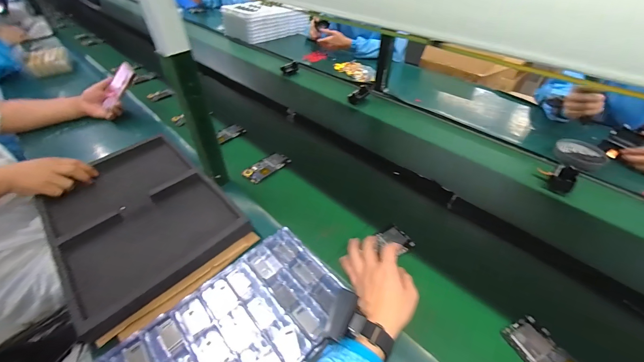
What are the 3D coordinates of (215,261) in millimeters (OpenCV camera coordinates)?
(-200, 152, 525)

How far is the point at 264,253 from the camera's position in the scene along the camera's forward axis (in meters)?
0.539

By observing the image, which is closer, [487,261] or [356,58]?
[487,261]

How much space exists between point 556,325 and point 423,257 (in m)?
0.246

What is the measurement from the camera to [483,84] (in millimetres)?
1229

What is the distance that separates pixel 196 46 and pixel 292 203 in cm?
113.5

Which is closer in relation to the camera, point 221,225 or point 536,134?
point 221,225

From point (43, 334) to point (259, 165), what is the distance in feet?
2.071

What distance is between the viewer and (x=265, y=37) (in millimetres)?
1481

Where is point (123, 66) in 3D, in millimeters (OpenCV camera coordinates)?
(-639, -370, 899)

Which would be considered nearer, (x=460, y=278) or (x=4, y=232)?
(x=460, y=278)

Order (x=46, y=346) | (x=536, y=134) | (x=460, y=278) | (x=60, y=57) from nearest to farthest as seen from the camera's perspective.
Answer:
1. (x=460, y=278)
2. (x=46, y=346)
3. (x=536, y=134)
4. (x=60, y=57)

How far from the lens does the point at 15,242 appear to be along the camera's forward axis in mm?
731

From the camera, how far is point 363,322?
0.382 metres

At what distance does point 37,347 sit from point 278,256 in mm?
642

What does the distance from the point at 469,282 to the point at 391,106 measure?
0.631 m

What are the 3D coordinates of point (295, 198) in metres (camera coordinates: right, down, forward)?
(-0.063, 0.042, 0.656)

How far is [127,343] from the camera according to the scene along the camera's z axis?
430 mm

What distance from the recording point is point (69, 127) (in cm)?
91.8

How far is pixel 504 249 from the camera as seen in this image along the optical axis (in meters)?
0.573

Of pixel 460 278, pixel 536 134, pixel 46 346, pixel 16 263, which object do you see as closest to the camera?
pixel 460 278

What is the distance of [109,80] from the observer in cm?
92.9

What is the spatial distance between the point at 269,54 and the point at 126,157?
104.1 centimetres
